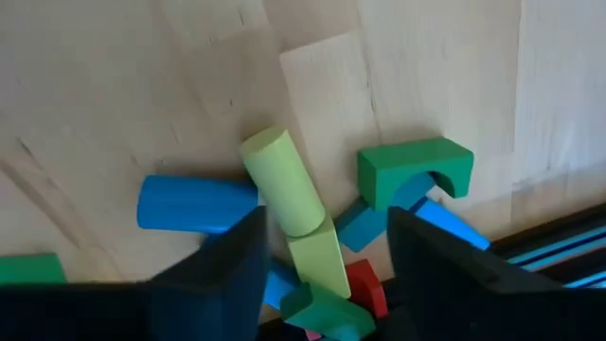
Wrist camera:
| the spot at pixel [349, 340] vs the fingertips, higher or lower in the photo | Lower |
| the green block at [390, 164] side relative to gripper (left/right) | Right |
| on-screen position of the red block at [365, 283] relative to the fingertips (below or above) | Below |
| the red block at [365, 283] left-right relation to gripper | Right |
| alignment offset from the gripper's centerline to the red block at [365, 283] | Right: 32 mm and down: 98 mm |
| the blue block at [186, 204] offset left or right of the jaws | Left: 75 mm |
